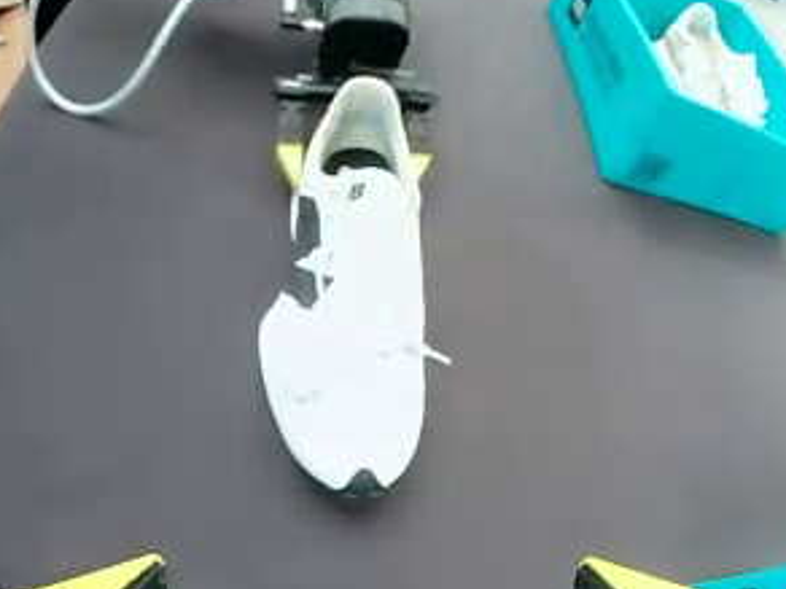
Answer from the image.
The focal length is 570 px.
Let's figure out how wide the shoe located at (343, 348) is. (Unit: centimetres) Format: JSON
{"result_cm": 9.8}
How far does the shoe located at (343, 348) lie from the point of view of this shot? (Unit: centimetres) Format: JSON
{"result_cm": 34.5}
